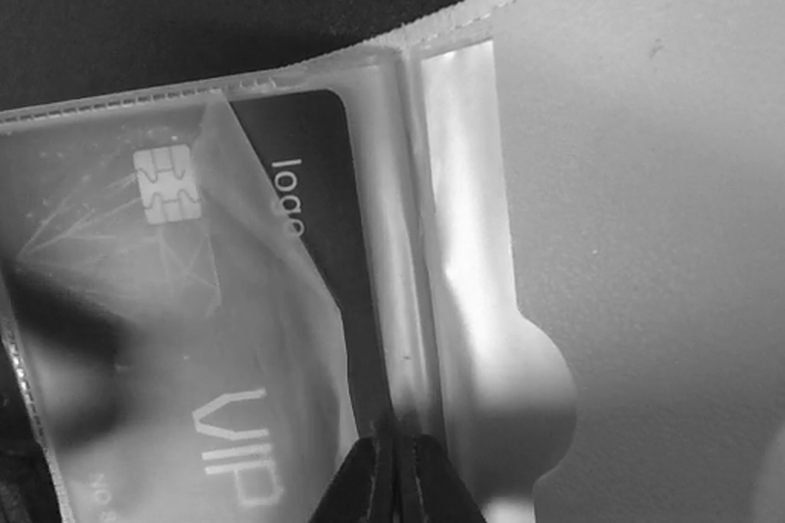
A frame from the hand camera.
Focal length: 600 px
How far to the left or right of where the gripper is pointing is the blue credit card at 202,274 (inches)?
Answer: 1.2 in to the left.
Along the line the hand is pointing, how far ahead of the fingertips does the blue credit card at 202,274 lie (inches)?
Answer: About 0.4 in.
